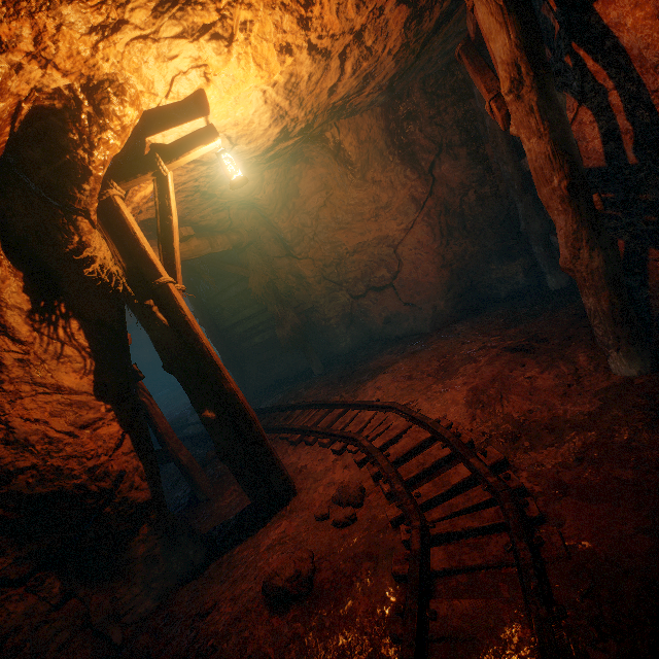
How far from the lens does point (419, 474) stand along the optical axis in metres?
3.30

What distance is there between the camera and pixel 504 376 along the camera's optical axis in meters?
4.05

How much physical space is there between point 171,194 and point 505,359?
4.60m

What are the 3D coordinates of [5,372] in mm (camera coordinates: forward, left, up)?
(2748, 2701, -356)

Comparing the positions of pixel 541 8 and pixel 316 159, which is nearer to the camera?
pixel 541 8

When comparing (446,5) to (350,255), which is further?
(350,255)

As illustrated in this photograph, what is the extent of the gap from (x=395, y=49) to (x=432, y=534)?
19.0 ft

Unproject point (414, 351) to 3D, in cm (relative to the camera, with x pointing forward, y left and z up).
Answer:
(635, -164, -43)

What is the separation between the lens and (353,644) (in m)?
2.19

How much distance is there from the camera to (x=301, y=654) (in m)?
2.24

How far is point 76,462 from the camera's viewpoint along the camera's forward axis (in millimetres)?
2975

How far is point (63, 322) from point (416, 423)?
13.1 ft

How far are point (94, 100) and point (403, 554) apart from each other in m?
4.49

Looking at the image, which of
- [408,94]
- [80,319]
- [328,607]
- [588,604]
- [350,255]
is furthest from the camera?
[350,255]

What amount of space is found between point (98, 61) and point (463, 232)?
20.6 ft

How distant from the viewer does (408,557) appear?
2.44m

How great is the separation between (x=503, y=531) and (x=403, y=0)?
5456 millimetres

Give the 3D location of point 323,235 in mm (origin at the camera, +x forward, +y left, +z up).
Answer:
(7785, 134, 2226)

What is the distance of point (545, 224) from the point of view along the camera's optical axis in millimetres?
5914

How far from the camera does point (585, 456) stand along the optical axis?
9.00 feet

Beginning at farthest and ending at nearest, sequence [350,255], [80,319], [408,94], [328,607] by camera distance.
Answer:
[350,255], [408,94], [80,319], [328,607]

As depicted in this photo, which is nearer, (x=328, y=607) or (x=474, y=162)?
(x=328, y=607)

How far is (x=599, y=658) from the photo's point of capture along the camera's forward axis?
153cm
